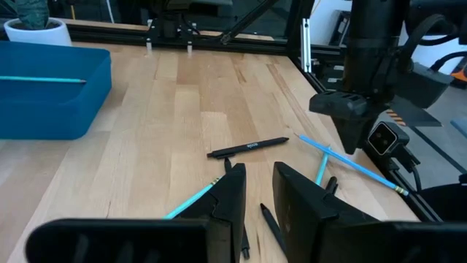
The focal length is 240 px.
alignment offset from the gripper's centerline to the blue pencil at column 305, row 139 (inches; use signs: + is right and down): (4, 4)
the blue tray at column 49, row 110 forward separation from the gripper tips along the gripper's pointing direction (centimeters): 20
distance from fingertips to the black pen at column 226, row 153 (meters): 0.25
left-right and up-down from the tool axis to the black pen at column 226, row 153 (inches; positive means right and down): (-1, 4)
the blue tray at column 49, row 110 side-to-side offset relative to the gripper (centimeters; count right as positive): -25
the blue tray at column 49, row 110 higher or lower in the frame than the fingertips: higher
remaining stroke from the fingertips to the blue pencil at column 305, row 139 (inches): 11
